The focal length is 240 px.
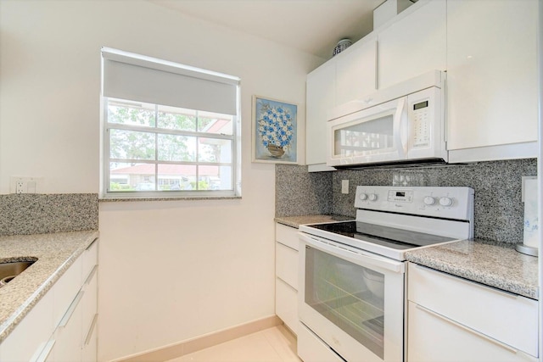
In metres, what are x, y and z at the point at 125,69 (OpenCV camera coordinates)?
(-0.99, -0.76, 1.62)

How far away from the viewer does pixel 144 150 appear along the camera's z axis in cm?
174

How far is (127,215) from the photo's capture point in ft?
5.25

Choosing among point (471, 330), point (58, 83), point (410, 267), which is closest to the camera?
point (471, 330)

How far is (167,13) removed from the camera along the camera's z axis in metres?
1.72

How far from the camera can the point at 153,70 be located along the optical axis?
171cm

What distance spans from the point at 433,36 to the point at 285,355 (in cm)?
222

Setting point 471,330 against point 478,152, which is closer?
point 471,330

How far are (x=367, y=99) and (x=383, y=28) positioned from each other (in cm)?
47

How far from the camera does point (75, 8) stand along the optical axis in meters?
1.48

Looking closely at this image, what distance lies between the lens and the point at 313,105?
2.14 metres

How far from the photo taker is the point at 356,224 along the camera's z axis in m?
1.80

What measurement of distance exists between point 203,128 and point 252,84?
0.56 m

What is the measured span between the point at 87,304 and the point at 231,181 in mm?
1179

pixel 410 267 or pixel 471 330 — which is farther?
pixel 410 267

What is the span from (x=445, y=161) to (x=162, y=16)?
2.05 m

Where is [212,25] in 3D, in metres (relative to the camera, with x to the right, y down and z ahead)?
(-0.46, -1.23, 1.87)

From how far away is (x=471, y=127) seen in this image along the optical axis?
3.69ft

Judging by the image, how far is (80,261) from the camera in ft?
3.65

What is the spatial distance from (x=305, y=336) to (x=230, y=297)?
0.65 meters

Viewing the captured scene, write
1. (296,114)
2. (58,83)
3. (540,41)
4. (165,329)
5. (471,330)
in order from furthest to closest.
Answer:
(296,114)
(165,329)
(58,83)
(471,330)
(540,41)

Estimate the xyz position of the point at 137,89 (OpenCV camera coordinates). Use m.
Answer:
(-0.93, -0.64, 1.65)

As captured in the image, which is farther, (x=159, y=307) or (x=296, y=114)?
(x=296, y=114)
